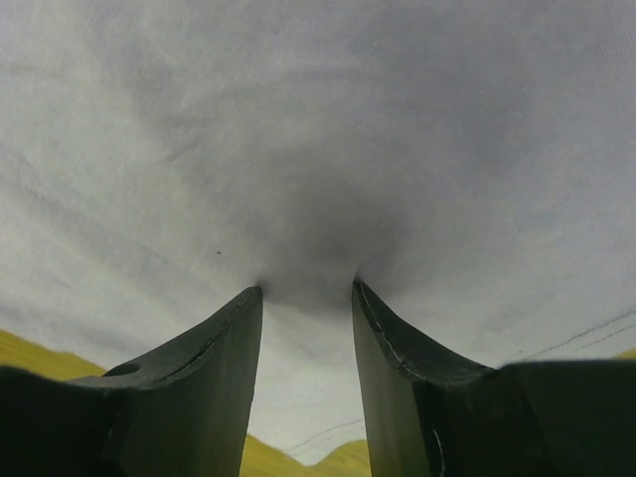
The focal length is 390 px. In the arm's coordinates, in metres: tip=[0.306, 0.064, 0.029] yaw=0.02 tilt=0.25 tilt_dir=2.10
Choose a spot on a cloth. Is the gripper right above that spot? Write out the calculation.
Cloth: at (318, 130)
Going straight down, the gripper lands at: (307, 283)
Error right in the picture ≈ 0.005 m
Error up in the picture ≈ 0.064 m
Picture right, in the arm's axes = (cos(yaw), sin(yaw)) = (cos(0.02), sin(0.02)) = (1.000, 0.020)
Picture up, in the arm's axes = (-sin(yaw), cos(yaw)) = (-0.020, 1.000)
Move = error right · picture right + error up · picture up = 0.005 · (1.000, 0.020) + 0.064 · (-0.020, 1.000) = (0.004, 0.064) m
Target = tip + move = (0.306, 0.064) + (0.004, 0.064) = (0.310, 0.128) m
Distance to move = √(0.004² + 0.064²) = 0.064 m
Lined up (within 0.02 m)? 0.064 ≥ 0.02, so no
